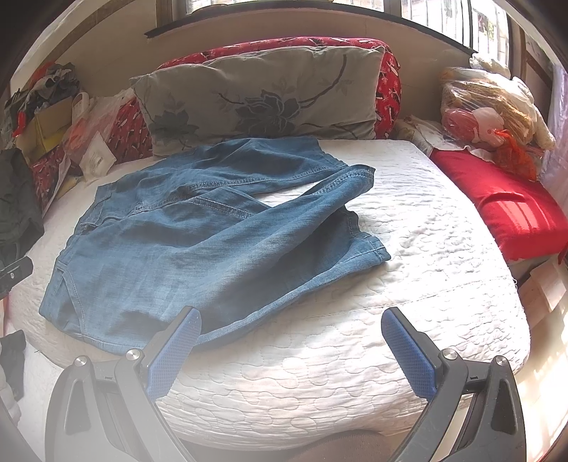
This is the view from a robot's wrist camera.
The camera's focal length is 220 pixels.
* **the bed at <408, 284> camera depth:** 0.223 m
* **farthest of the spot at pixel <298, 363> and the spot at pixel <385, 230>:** the spot at pixel <385, 230>
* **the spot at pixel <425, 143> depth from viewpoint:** 0.589 m
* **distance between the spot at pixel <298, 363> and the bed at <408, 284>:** 0.149 m
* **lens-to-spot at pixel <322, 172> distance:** 0.360 m
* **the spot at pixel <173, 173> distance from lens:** 0.333 m
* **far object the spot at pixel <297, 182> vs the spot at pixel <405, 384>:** the spot at pixel <297, 182>
